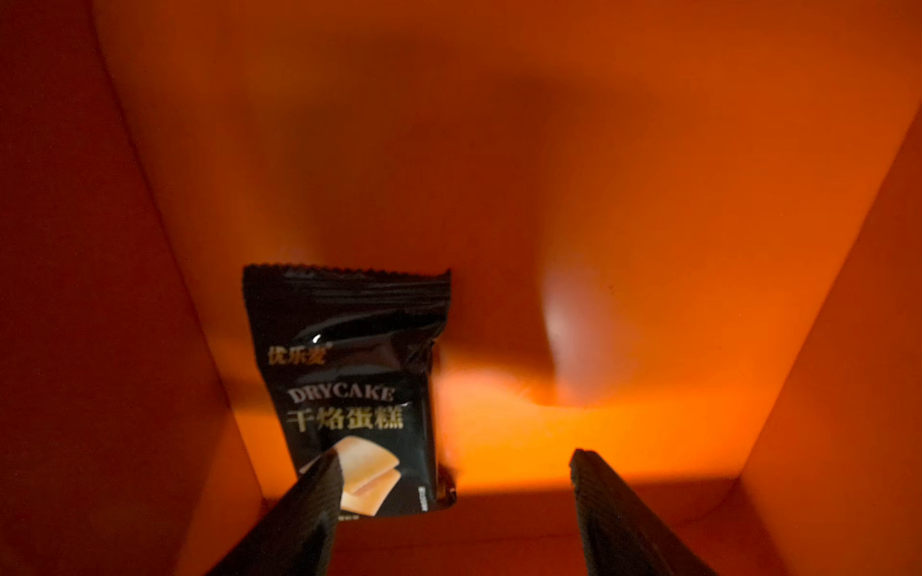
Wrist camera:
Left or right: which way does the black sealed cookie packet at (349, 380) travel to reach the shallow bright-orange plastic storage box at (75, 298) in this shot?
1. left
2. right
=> 1
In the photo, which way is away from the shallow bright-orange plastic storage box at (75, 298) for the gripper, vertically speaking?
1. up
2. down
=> 2
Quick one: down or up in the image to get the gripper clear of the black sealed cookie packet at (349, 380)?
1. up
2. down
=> 2
